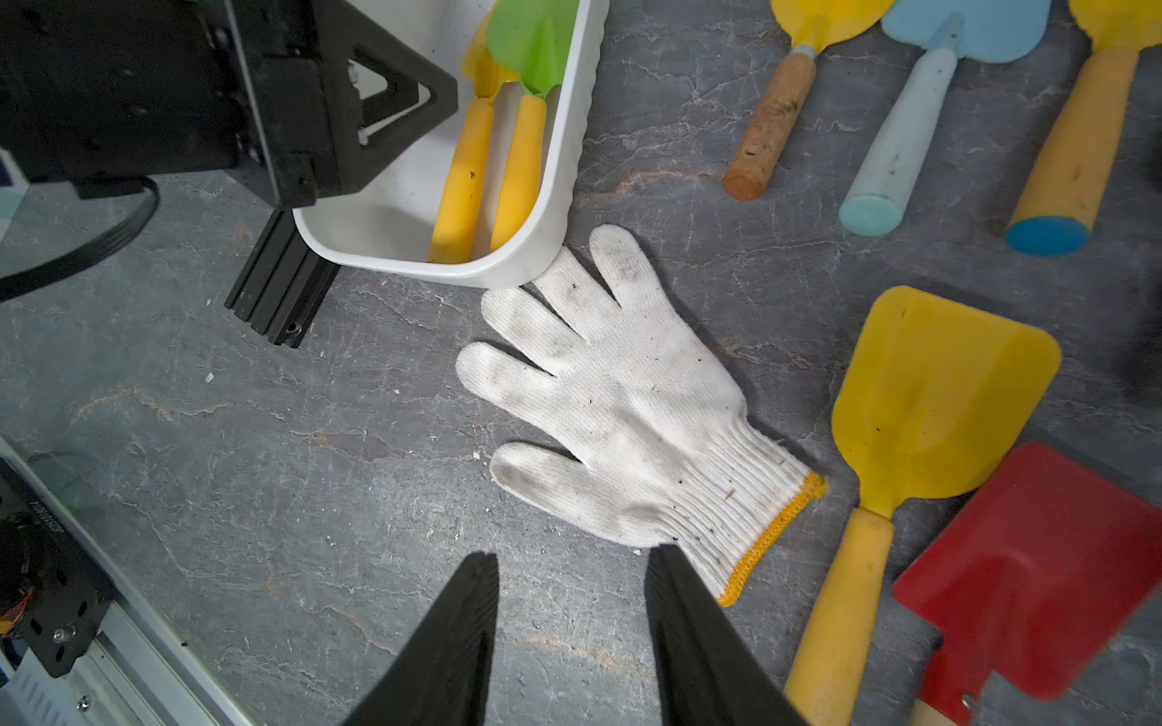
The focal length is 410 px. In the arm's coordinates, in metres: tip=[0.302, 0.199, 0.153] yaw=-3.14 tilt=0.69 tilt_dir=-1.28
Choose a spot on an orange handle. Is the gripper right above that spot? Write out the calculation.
Orange handle: at (776, 114)
Going straight down, the gripper lands at: (630, 499)
Error right in the picture ≈ 0.084 m
Error up in the picture ≈ 0.192 m
Picture right, in the arm's axes = (cos(yaw), sin(yaw)) = (cos(-3.14), sin(-3.14)) = (-1.000, -0.002)
Picture up, in the arm's axes = (-sin(yaw), cos(yaw)) = (0.002, -1.000)
Move = error right * picture right + error up * picture up = 0.084 * (-1.000, -0.002) + 0.192 * (0.002, -1.000) = (-0.084, -0.192) m
Target = tip + move = (0.302, 0.199) + (-0.084, -0.192) = (0.218, 0.007) m
Distance to move = sqrt((-0.084)^2 + (-0.192)^2) = 0.210 m
Lined up (within 0.02 m)? 0.210 >= 0.02, so no
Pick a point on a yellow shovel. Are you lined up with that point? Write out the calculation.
Yellow shovel: at (950, 374)
Going straight down, the gripper lands at: (630, 499)
Error right in the picture ≈ 0.157 m
Error up in the picture ≈ 0.061 m
Picture right, in the arm's axes = (cos(yaw), sin(yaw)) = (cos(-3.14), sin(-3.14)) = (-1.000, -0.002)
Picture up, in the arm's axes = (-sin(yaw), cos(yaw)) = (0.002, -1.000)
Move = error right * picture right + error up * picture up = 0.157 * (-1.000, -0.002) + 0.061 * (0.002, -1.000) = (-0.157, -0.061) m
Target = tip + move = (0.302, 0.199) + (-0.157, -0.061) = (0.145, 0.138) m
Distance to move = sqrt((-0.157)^2 + (-0.061)^2) = 0.168 m
Lined up (within 0.02 m)? 0.168 >= 0.02, so no
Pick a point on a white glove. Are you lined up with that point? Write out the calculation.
White glove: at (631, 394)
Going straight down, the gripper lands at: (630, 499)
Error right in the picture ≈ 0.001 m
Error up in the picture ≈ 0.054 m
Picture right, in the arm's axes = (cos(yaw), sin(yaw)) = (cos(-3.14), sin(-3.14)) = (-1.000, -0.002)
Picture up, in the arm's axes = (-sin(yaw), cos(yaw)) = (0.002, -1.000)
Move = error right * picture right + error up * picture up = 0.001 * (-1.000, -0.002) + 0.054 * (0.002, -1.000) = (-0.001, -0.054) m
Target = tip + move = (0.302, 0.199) + (-0.001, -0.054) = (0.301, 0.145) m
Distance to move = sqrt((-0.001)^2 + (-0.054)^2) = 0.054 m
Lined up (within 0.02 m)? 0.054 >= 0.02, so no
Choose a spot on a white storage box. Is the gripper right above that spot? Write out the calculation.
White storage box: at (369, 230)
Going straight down, the gripper lands at: (630, 499)
Error right in the picture ≈ -0.178 m
Error up in the picture ≈ 0.162 m
Picture right, in the arm's axes = (cos(yaw), sin(yaw)) = (cos(-3.14), sin(-3.14)) = (-1.000, -0.002)
Picture up, in the arm's axes = (-sin(yaw), cos(yaw)) = (0.002, -1.000)
Move = error right * picture right + error up * picture up = -0.178 * (-1.000, -0.002) + 0.162 * (0.002, -1.000) = (0.178, -0.162) m
Target = tip + move = (0.302, 0.199) + (0.178, -0.162) = (0.480, 0.037) m
Distance to move = sqrt(0.178^2 + (-0.162)^2) = 0.241 m
Lined up (within 0.02 m)? 0.241 >= 0.02, so no
